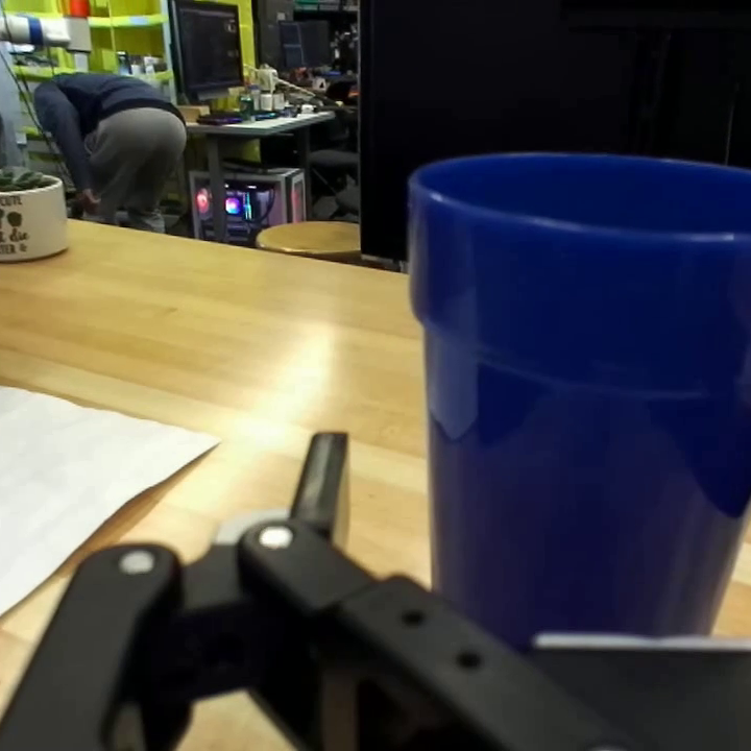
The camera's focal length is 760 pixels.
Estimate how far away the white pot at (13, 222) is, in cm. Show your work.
True size: about 5.6 cm
Opposite edges: (8, 192), (19, 259)
Size in the image = sqrt((19 - 8)^2 + (259 - 192)^2) = 68 px
Distance from the camera = focal length * true size / size in the image = 760 * 5.6 / 68 = 62.6 cm
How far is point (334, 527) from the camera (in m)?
0.127
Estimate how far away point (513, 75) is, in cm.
109.0
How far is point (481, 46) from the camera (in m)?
1.096
